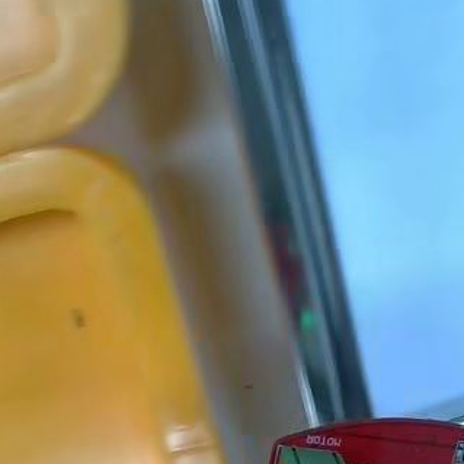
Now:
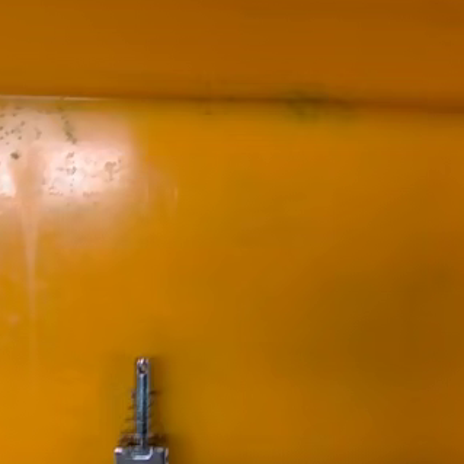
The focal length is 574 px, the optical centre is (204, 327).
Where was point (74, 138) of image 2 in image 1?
out of view
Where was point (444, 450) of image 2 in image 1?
out of view
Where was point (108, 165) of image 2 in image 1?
out of view
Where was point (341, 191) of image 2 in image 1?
out of view
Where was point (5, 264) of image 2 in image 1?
out of view
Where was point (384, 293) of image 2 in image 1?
out of view
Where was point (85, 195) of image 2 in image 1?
out of view
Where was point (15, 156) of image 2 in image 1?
out of view
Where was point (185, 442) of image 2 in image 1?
out of view
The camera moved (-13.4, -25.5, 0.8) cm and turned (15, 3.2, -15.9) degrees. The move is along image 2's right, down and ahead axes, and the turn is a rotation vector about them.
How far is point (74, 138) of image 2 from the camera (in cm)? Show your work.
Same point in image 1: out of view, so can't triangulate
Depth ≈ 15.2 cm
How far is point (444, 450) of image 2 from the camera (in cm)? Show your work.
Same point in image 1: out of view, so can't triangulate
Depth ≈ 16.9 cm
